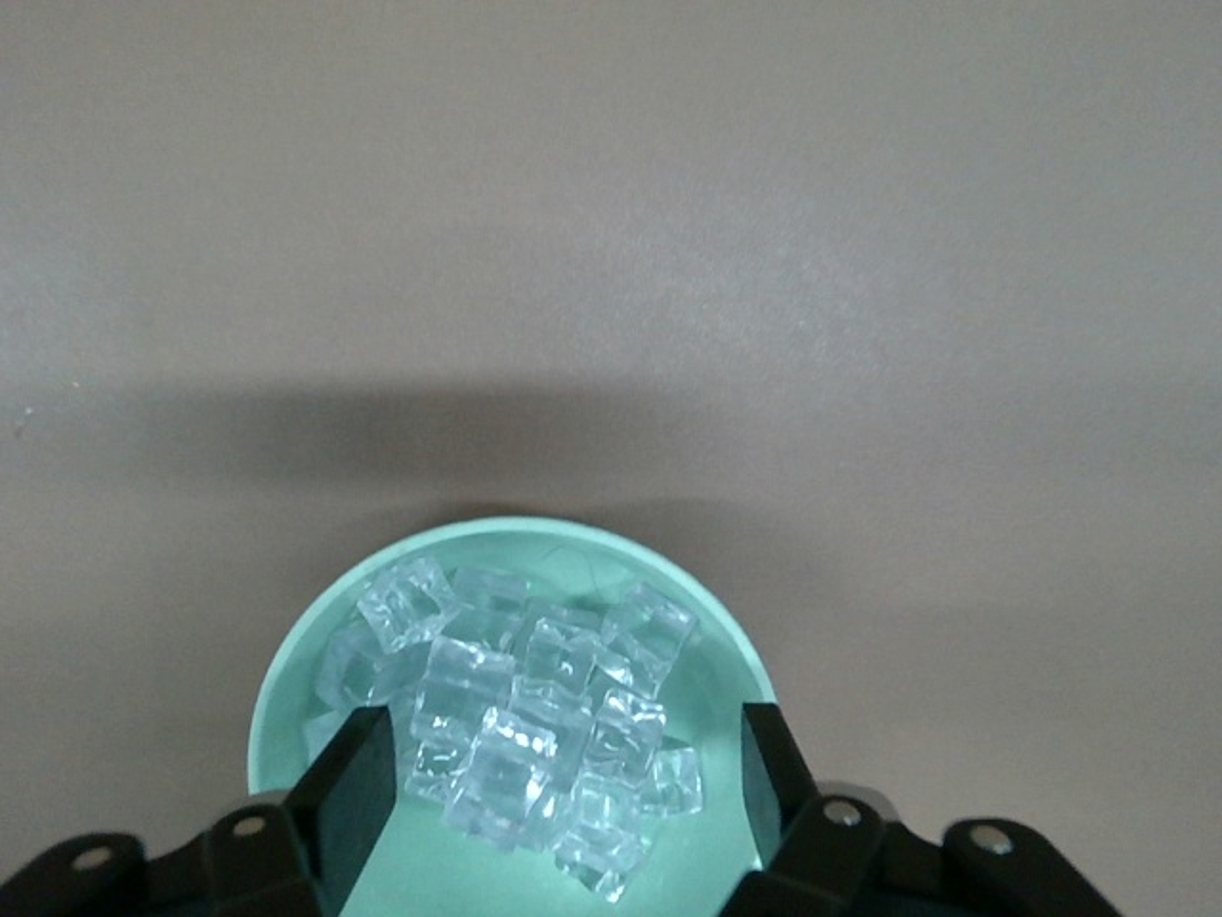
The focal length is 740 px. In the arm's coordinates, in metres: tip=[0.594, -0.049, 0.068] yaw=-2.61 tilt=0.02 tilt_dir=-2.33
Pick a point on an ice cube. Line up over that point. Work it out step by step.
Ice cube: at (631, 721)
Spot straight below the gripper: (573, 648)
Error right in the image ~ 0.016 m
Error up in the image ~ -0.021 m
Image right, in the arm's axes = (cos(yaw), sin(yaw)) = (cos(-2.61), sin(-2.61)) = (-0.862, -0.507)
Image up, in the arm's axes = (-sin(yaw), cos(yaw)) = (0.507, -0.862)
Move = error right * image right + error up * image up = 0.016 * (-0.862, -0.507) + (-0.021) * (0.507, -0.862) = (-0.024, 0.010) m
Target = tip + move = (0.594, -0.049) + (-0.024, 0.010) = (0.570, -0.039) m
Length of the move = sqrt((-0.024)**2 + 0.010**2) = 0.026 m
Lined up to begin with (within 0.02 m)? 0.026 >= 0.02, so no
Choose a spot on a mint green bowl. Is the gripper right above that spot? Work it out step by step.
Mint green bowl: at (426, 870)
Spot straight below the gripper: (573, 648)
Error right in the image ~ -0.044 m
Error up in the image ~ -0.063 m
Image right, in the arm's axes = (cos(yaw), sin(yaw)) = (cos(-2.61), sin(-2.61)) = (-0.862, -0.507)
Image up, in the arm's axes = (-sin(yaw), cos(yaw)) = (0.507, -0.862)
Move = error right * image right + error up * image up = -0.044 * (-0.862, -0.507) + (-0.063) * (0.507, -0.862) = (0.006, 0.077) m
Target = tip + move = (0.594, -0.049) + (0.006, 0.077) = (0.600, 0.028) m
Length of the move = sqrt(0.006**2 + 0.077**2) = 0.077 m
Lined up (within 0.02 m)? 0.077 >= 0.02, so no
